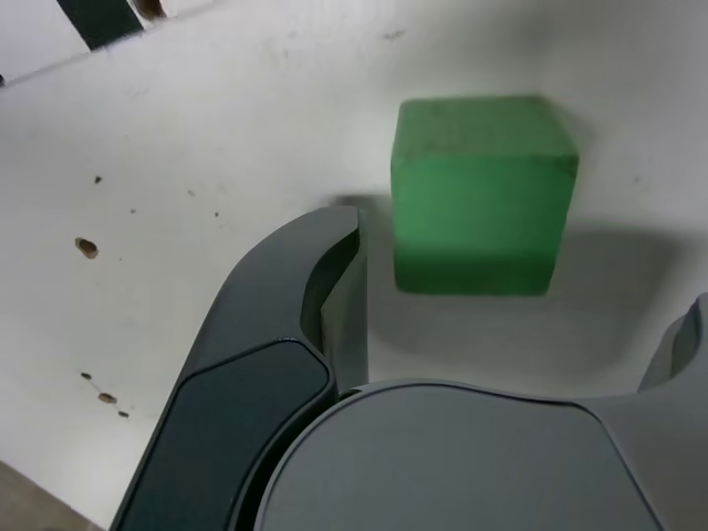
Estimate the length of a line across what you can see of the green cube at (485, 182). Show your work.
True size ≈ 5.2 cm
Opposite edges: (485, 97), (485, 293)
Size in pixels = 293 − 97 = 196 px
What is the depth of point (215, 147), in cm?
13.5
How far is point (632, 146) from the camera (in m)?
0.120
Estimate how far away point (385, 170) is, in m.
0.134
